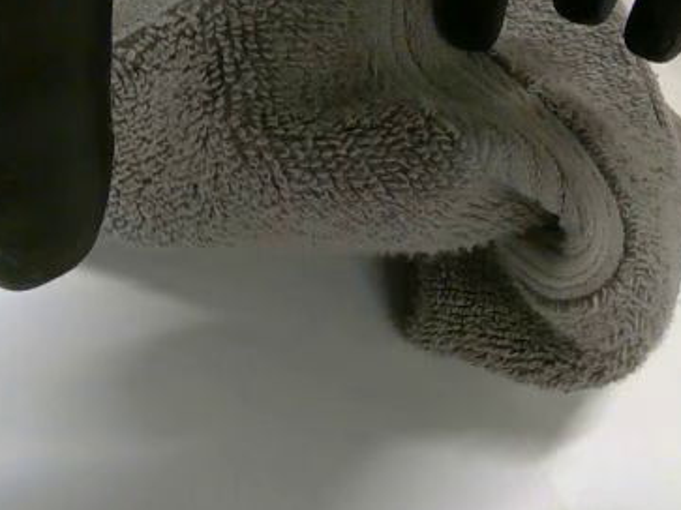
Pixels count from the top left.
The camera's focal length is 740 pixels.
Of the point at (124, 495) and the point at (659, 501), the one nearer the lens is the point at (124, 495).
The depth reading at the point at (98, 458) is 25.6 cm.
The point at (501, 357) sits 31.4 cm from the camera.
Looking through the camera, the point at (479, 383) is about 33.3 cm away.
